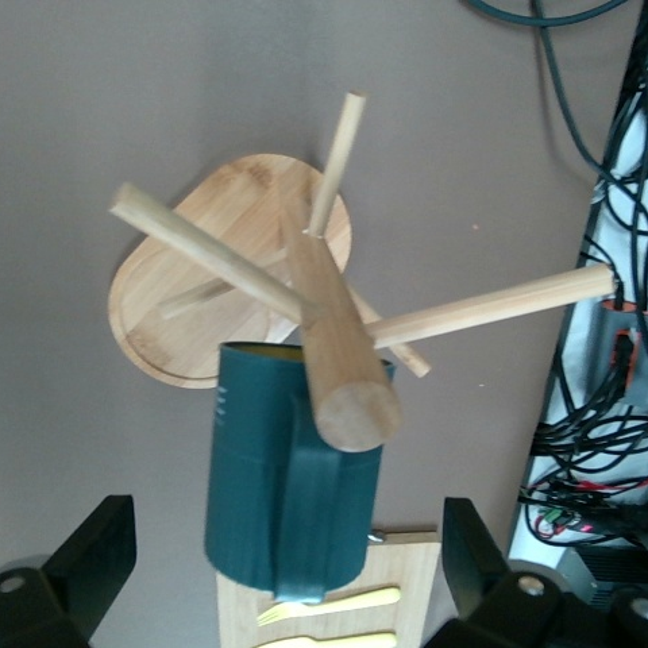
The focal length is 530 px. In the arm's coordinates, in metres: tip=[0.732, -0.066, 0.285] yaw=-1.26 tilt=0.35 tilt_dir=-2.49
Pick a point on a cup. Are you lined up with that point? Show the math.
Cup: at (292, 498)
Spot straight below the gripper: (285, 489)
Error right in the picture ≈ 0.002 m
Error up in the picture ≈ -0.003 m
Picture right, in the arm's axes = (cos(yaw), sin(yaw)) = (cos(-1.26), sin(-1.26)) = (0.306, -0.952)
Picture up, in the arm's axes = (-sin(yaw), cos(yaw)) = (0.952, 0.306)
Move = error right × picture right + error up × picture up = 0.002 × (0.306, -0.952) + (-0.003) × (0.952, 0.306) = (-0.002, -0.003) m
Goal = tip + move = (0.732, -0.066) + (-0.002, -0.003) = (0.730, -0.069) m
Length of the move = √((-0.002)² + (-0.003)²) = 0.004 m
Lined up (within 0.02 m)? 0.004 < 0.02, so yes
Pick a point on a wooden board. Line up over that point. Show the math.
Wooden board: at (234, 203)
Spot straight below the gripper: (285, 489)
Error right in the picture ≈ -0.019 m
Error up in the picture ≈ 0.052 m
Picture right, in the arm's axes = (cos(yaw), sin(yaw)) = (cos(-1.26), sin(-1.26)) = (0.306, -0.952)
Picture up, in the arm's axes = (-sin(yaw), cos(yaw)) = (0.952, 0.306)
Move = error right × picture right + error up × picture up = -0.019 × (0.306, -0.952) + 0.052 × (0.952, 0.306) = (0.044, 0.034) m
Goal = tip + move = (0.732, -0.066) + (0.044, 0.034) = (0.776, -0.032) m
Length of the move = √(0.044² + 0.034²) = 0.056 m
Lined up before moving (within 0.02 m)? 0.056 ≥ 0.02, so no
